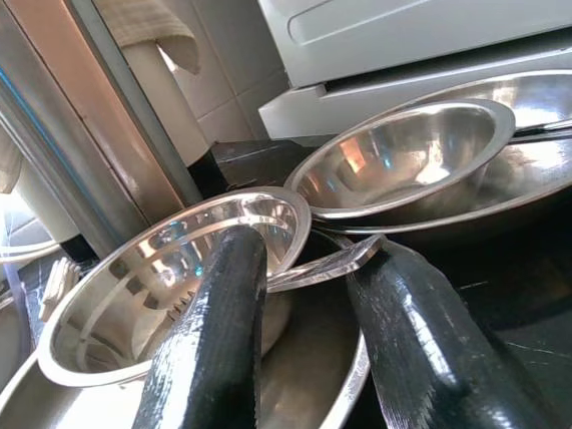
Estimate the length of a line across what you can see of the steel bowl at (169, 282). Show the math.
Physical size ≈ 13.8 cm
Endpoints: (45, 374), (293, 192)
Size in pixels = √((293 − 45)² + (374 − 192)²) = 308 px
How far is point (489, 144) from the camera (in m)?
0.180
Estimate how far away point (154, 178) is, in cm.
33.7
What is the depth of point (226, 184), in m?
0.454
